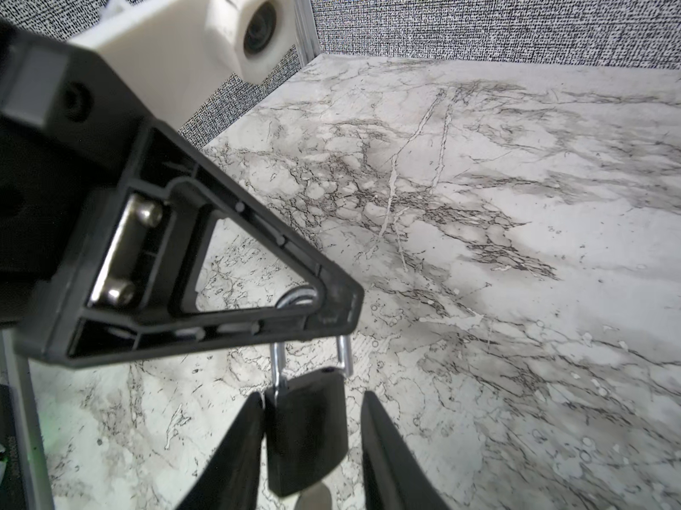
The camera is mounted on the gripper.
Question: What's the range from the camera to the surface at (x=98, y=425), in centimetres? Roughly is fine. Leave out the unit.
Answer: 25

Question: From where this photo was taken, how far away is the surface at (x=620, y=181), in centimetres? Roughly is fine. Leave out the unit.
Answer: 29

Question: distance from camera to the surface at (x=545, y=480), in centimetres? Roughly is fine. Leave out the unit.
Answer: 18

Question: Of the surface at (x=184, y=393) and the surface at (x=301, y=414), which is a longer way from the camera?
Answer: surface at (x=184, y=393)

Question: At what distance from the camera does the surface at (x=336, y=217) appear, in centimetres? Roughly is fine. Leave out the unit.
Answer: 34

Question: What is the true 3D distance from the surface at (x=184, y=393) to the surface at (x=597, y=140), in centimetres? Roughly is fine. Leave out the unit.
Answer: 47

Question: How much distance separates the camera from the surface at (x=597, y=140), in centimetres? Roughly is fine. Leave out the unit.
Answer: 32

Question: Kindly provide the distance between the surface at (x=336, y=217) and the surface at (x=301, y=414). (Unit: centimetres) Roughly is fine. Leave out the unit.
Answer: 26

